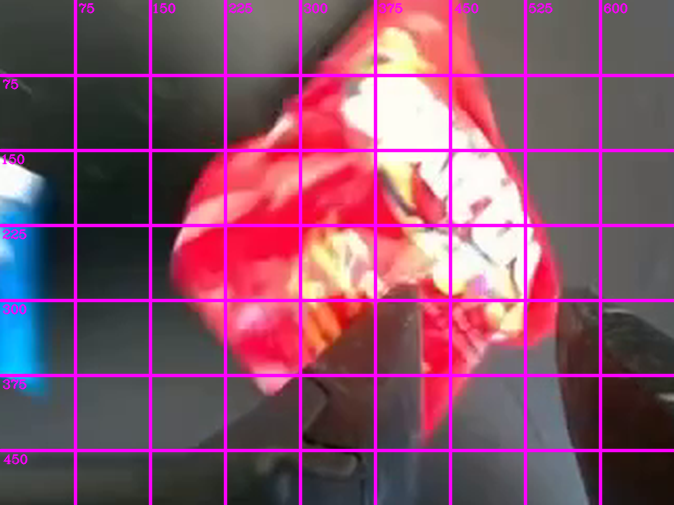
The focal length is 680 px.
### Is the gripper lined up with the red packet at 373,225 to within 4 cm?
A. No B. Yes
B.

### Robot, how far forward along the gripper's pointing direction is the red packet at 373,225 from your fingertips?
0.7 cm

